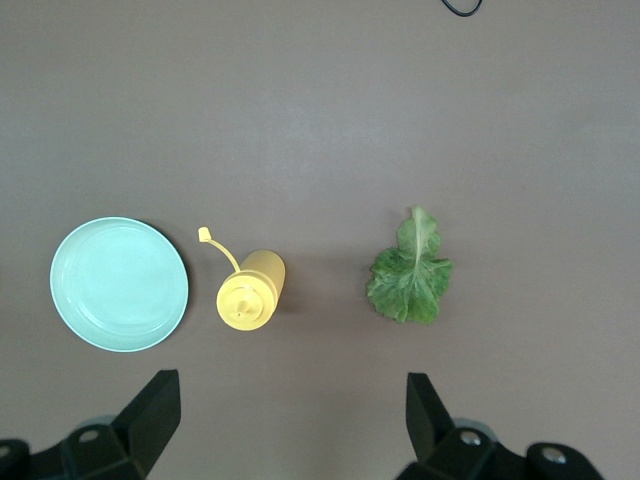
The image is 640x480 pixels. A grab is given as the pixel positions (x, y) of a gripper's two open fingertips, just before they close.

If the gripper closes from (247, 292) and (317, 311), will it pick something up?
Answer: No

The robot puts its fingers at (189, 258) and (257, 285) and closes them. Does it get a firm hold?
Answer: No

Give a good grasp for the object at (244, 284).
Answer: [[218, 275], [280, 318]]

